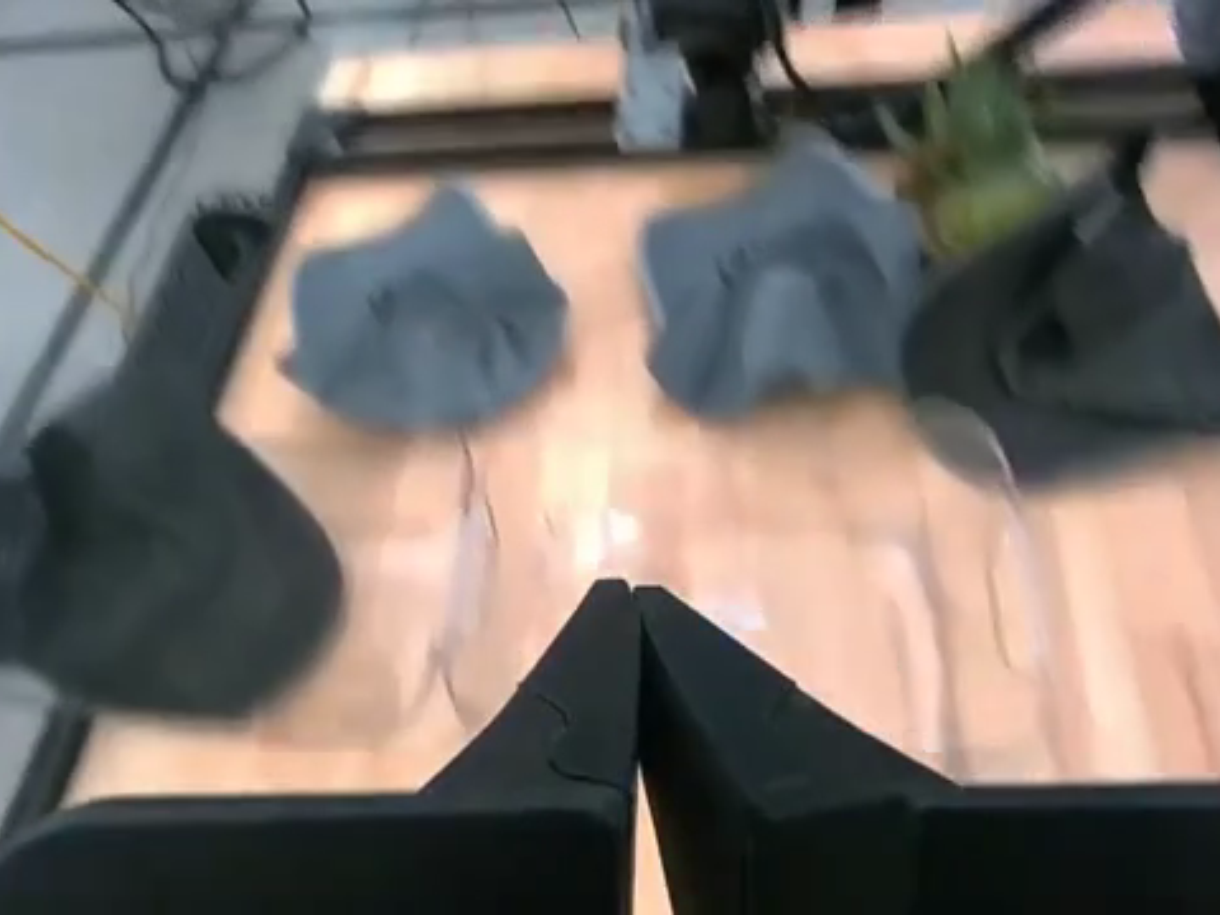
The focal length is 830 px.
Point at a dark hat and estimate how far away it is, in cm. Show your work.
Location: (125, 570)
Opposite edges: (83, 699), (171, 391)
Apparent size = √((171 − 83)² + (699 − 391)²) = 320 px
Real size ≈ 15.5 cm
Distance = focal length × real size / apparent size = 830 × 15.5 / 320 = 40.2 cm
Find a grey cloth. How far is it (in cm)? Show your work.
Location: (425, 303)
Opposite edges: (300, 387), (540, 265)
Apparent size = √((540 − 300)² + (387 − 265)²) = 269 px
Real size ≈ 18.1 cm
Distance = focal length × real size / apparent size = 830 × 18.1 / 269 = 55.8 cm
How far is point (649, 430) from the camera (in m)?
0.544
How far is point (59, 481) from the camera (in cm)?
43.2
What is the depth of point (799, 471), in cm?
51.1
